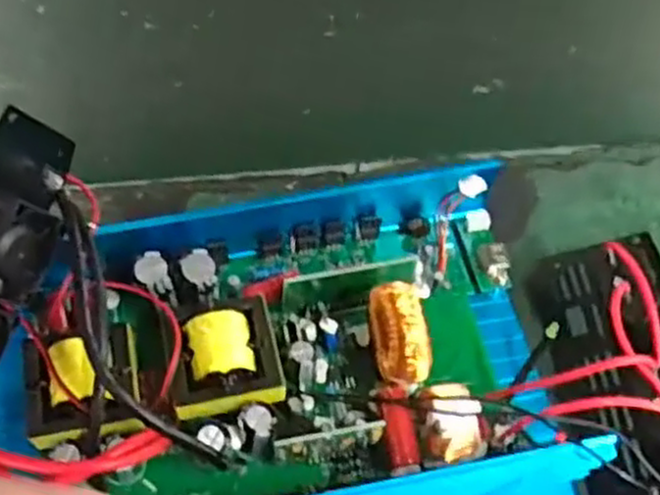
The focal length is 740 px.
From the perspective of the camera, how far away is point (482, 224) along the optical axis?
0.377m

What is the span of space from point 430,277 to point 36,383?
0.611 feet

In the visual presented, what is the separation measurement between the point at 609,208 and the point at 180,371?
246mm

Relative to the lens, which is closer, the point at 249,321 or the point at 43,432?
the point at 43,432

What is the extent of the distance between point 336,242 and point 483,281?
73 millimetres

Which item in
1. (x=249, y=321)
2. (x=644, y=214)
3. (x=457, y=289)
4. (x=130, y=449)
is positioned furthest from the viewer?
(x=644, y=214)

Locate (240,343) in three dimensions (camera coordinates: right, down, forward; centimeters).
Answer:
(-3.8, 4.1, 30.8)

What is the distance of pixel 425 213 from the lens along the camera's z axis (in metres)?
0.369

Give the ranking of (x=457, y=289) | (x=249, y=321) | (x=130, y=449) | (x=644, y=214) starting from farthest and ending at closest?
(x=644, y=214), (x=457, y=289), (x=249, y=321), (x=130, y=449)

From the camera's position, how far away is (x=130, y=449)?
28.3cm

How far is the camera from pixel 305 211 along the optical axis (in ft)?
1.183

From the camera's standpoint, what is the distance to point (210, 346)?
0.305 meters

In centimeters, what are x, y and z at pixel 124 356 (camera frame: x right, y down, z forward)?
(-8.9, 4.7, 31.1)

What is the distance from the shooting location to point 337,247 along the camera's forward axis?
0.368m

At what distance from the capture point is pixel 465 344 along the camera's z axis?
0.348 meters

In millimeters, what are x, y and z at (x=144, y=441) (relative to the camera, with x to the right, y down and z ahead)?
(-74, 77, 285)

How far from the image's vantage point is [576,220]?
40.6 centimetres

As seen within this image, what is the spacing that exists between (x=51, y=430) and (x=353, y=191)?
17.7 centimetres

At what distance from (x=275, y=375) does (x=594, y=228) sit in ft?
0.645

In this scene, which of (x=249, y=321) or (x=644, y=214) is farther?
(x=644, y=214)

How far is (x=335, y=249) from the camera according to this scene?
0.368 meters

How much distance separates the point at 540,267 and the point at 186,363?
19.3 cm
